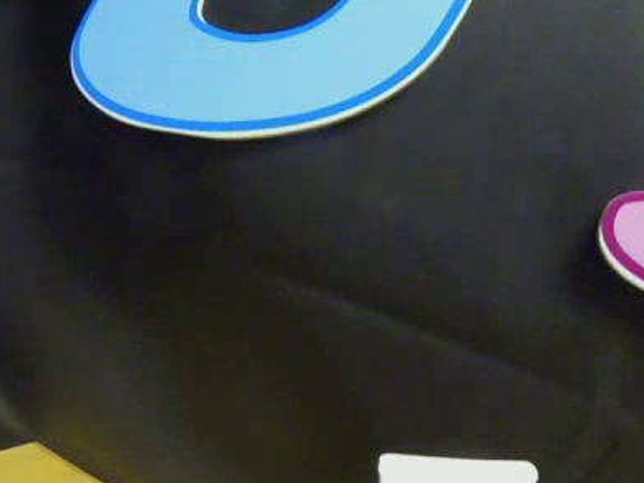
1. Need to know the nearer one: point <356, 336> or point <171, 467>.
point <356, 336>
2. Estimate the camera's range to point <294, 171>. Report lengths in cm. Number only.
31.2
3. Could you check if point <578, 102> is closer to the camera than 20 cm? Return a boolean.
false
4. Tell me which of point <365, 60> and point <200, 380> is more distant from the lens.
point <200, 380>
